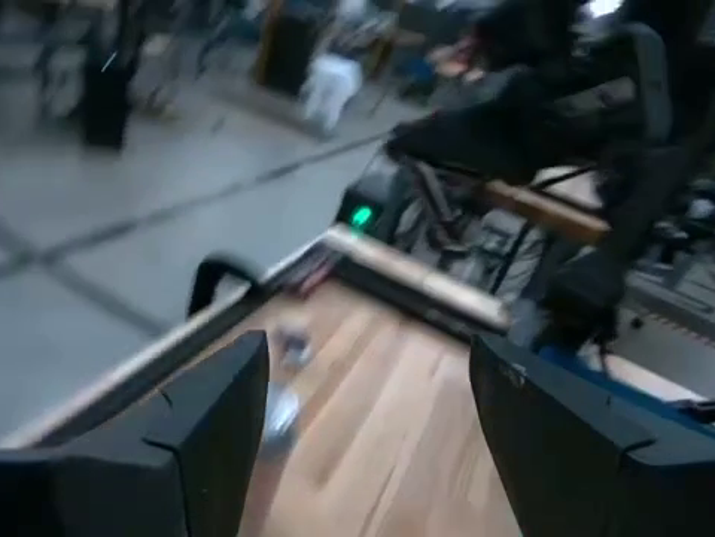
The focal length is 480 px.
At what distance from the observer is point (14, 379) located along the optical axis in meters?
1.386

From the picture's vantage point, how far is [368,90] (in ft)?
18.601

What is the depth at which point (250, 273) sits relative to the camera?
609mm

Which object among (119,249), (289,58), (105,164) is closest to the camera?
(119,249)

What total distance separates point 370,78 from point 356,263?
5310mm

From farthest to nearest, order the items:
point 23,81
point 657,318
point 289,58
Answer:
1. point 289,58
2. point 23,81
3. point 657,318

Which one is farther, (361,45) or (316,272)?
(361,45)

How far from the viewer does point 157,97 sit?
4371mm

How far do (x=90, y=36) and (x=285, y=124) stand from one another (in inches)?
83.18

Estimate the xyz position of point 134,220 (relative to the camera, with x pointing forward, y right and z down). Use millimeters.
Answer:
(2435, -1156, -251)

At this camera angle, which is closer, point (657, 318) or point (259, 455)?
point (259, 455)

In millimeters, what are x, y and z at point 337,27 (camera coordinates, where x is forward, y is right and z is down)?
(5302, -229, -2646)

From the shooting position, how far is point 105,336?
1.667 m

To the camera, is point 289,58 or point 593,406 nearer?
point 593,406

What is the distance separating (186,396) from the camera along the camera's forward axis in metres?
0.070

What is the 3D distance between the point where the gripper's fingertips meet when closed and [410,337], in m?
0.566

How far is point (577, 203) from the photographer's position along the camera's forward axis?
5.629ft

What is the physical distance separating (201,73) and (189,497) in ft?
20.206

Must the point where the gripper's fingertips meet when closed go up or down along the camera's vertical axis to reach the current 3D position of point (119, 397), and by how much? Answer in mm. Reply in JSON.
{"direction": "down", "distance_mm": 95}

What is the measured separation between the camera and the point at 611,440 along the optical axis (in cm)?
6.4

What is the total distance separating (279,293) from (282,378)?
0.519 ft

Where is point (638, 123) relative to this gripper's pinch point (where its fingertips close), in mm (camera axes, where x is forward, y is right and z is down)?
(127, 129, -89)

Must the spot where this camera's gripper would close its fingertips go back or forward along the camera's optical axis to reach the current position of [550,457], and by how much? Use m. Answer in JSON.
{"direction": "back", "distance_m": 0.032}

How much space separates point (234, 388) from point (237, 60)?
625.4 centimetres

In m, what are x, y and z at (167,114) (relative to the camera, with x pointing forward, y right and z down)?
(4.061, -1.637, -1.327)

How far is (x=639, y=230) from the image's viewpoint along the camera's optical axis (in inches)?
22.91

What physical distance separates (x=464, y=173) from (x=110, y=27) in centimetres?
411.7
